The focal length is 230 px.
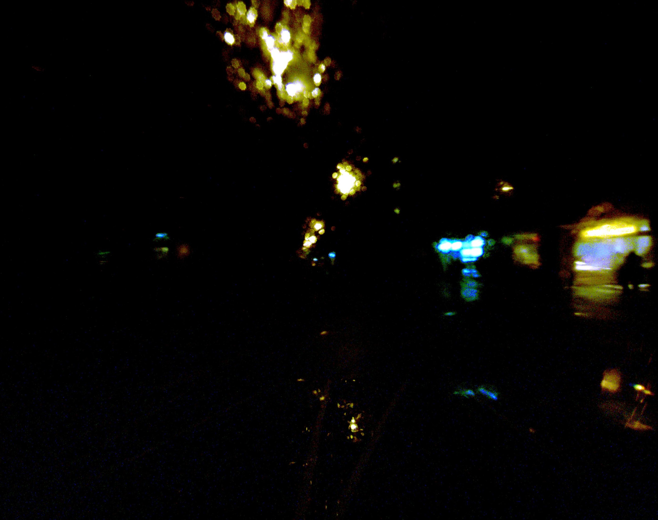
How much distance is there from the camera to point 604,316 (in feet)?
22.0

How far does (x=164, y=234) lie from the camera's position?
50.5 ft

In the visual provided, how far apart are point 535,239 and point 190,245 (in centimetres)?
2107

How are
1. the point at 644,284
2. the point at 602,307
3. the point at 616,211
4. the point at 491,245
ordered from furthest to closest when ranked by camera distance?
the point at 491,245
the point at 616,211
the point at 644,284
the point at 602,307

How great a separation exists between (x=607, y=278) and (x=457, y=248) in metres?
7.78

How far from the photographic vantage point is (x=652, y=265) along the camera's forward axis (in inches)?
328

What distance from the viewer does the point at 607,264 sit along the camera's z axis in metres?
11.8

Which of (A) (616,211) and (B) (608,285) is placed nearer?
(A) (616,211)

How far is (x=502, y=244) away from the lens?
1489cm

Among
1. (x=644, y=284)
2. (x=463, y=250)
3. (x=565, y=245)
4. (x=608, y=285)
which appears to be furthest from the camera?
(x=463, y=250)

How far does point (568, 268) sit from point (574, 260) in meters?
0.51

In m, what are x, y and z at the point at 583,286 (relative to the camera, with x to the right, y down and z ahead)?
(11.97, 1.12, 10.91)

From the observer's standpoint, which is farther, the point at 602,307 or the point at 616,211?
the point at 616,211

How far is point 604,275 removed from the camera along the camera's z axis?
37.7 ft

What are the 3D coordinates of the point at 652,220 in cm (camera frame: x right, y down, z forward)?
(1159, -151, 831)

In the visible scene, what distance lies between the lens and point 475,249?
16.8 meters

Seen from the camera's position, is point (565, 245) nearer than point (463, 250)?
Yes

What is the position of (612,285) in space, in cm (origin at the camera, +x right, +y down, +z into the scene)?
(1202, 98, 986)

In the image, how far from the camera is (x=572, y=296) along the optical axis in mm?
9655

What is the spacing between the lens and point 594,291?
34.2 ft

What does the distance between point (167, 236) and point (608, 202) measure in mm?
23334

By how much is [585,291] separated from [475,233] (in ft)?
23.7

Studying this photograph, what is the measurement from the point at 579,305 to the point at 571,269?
14.2 feet
